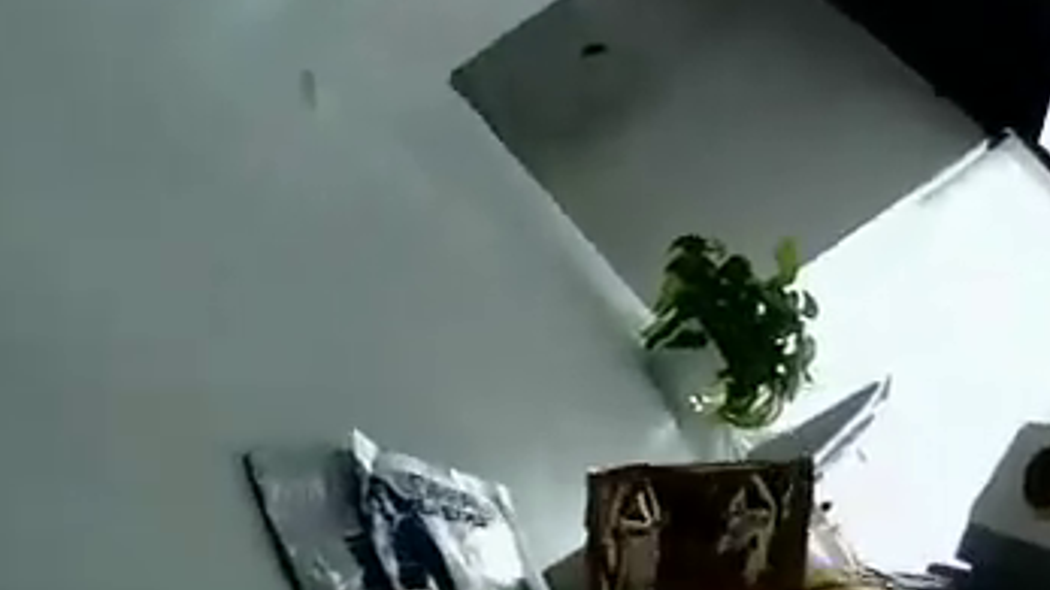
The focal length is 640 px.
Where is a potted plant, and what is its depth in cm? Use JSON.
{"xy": [733, 316], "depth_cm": 111.0}
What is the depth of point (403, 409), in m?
0.281
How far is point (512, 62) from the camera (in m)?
3.608
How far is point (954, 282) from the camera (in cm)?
237.9
